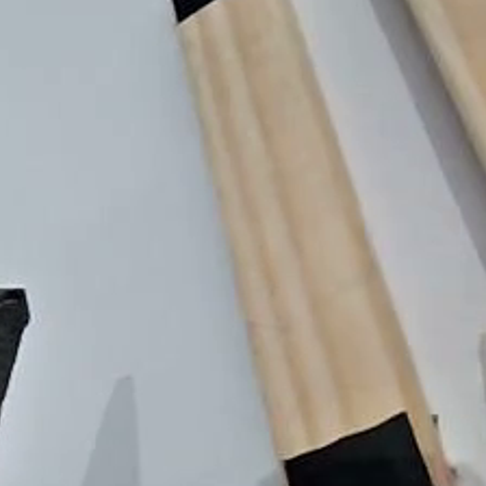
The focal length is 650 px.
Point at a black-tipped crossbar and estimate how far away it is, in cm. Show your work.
Pixel: (300, 320)
Edges: (234, 266), (362, 226)
Size in pixels = √((362 − 234)² + (266 − 226)²) = 134 px
Real size ≈ 2.7 cm
Depth = focal length × real size ÷ size in pixels = 650 × 2.7 ÷ 134 = 13.1 cm
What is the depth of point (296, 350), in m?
0.12
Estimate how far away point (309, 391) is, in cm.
12.1
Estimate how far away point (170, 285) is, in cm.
15.2
